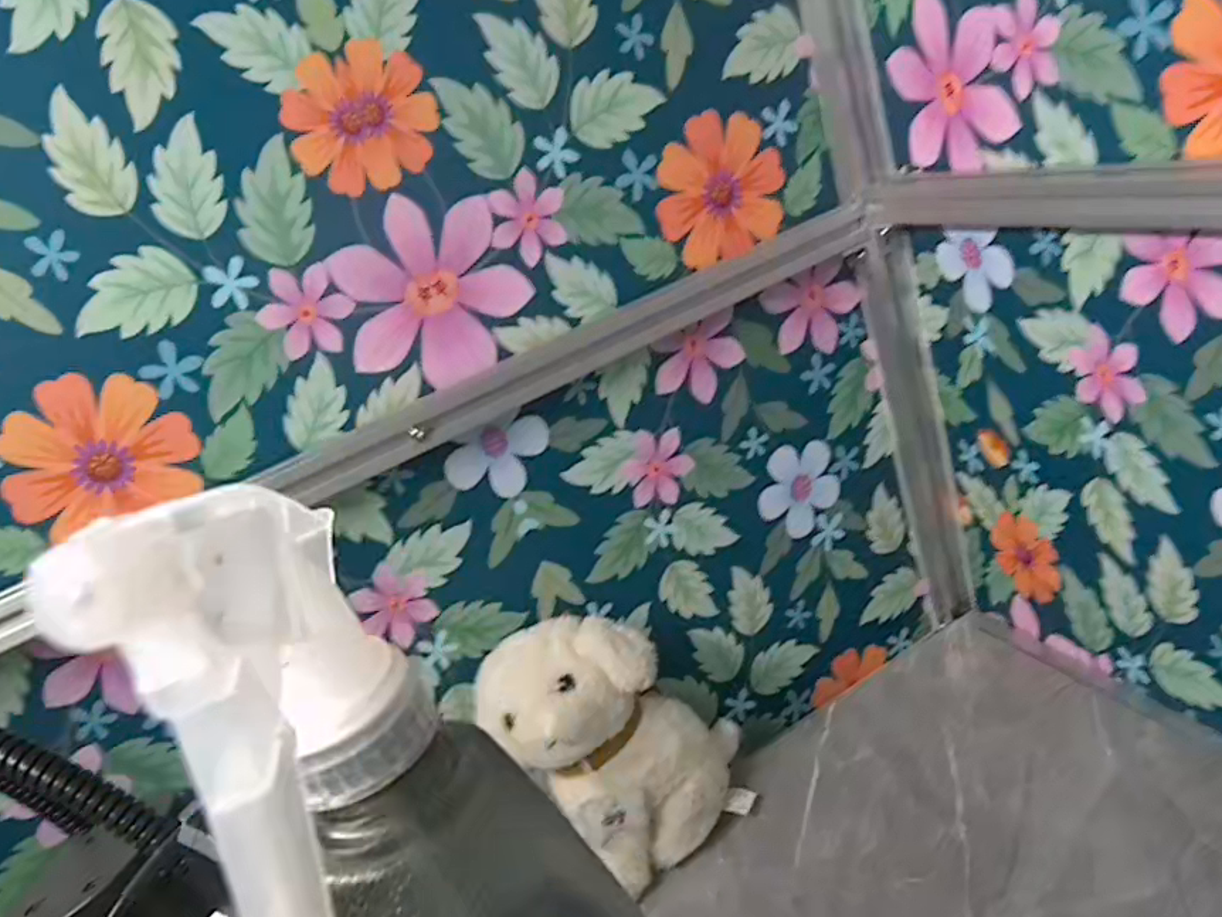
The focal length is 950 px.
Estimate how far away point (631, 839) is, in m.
0.78
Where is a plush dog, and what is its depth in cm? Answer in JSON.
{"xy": [630, 761], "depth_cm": 77.5}
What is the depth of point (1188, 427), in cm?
65.6
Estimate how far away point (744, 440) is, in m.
0.87
